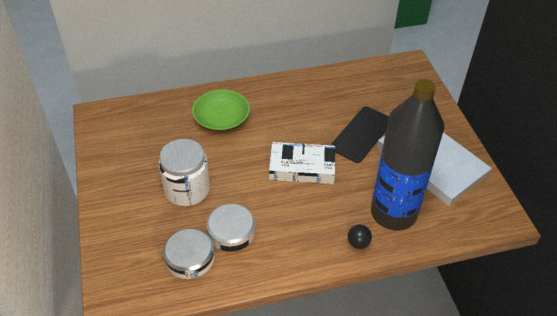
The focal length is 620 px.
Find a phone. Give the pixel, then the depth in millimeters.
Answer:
(361, 134), 1272 millimeters

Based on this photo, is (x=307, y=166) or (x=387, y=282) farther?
(x=387, y=282)

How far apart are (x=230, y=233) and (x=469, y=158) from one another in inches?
19.41

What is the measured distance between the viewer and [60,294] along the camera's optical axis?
1.17 m

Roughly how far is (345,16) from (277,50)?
0.634 ft

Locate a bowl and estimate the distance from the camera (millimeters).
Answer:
[221,109], 1321 millimeters

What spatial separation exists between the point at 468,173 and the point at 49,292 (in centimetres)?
79.5

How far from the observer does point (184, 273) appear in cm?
103.9

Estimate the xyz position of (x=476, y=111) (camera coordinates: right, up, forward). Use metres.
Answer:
(0.503, 0.118, 1.574)

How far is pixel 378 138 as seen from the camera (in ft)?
4.16

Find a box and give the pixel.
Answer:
(302, 163)

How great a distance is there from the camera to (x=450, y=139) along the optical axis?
4.081ft

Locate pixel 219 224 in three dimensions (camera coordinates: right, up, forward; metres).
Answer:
(-0.103, -0.116, 1.088)

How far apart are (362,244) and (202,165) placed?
1.028ft

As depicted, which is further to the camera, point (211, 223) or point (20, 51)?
point (20, 51)

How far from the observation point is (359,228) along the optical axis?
3.534 ft

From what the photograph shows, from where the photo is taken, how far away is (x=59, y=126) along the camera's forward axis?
2.41m

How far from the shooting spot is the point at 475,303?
1.78 m

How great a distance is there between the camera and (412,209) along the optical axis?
1.08m

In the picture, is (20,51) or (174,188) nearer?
(174,188)

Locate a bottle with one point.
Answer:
(407, 158)
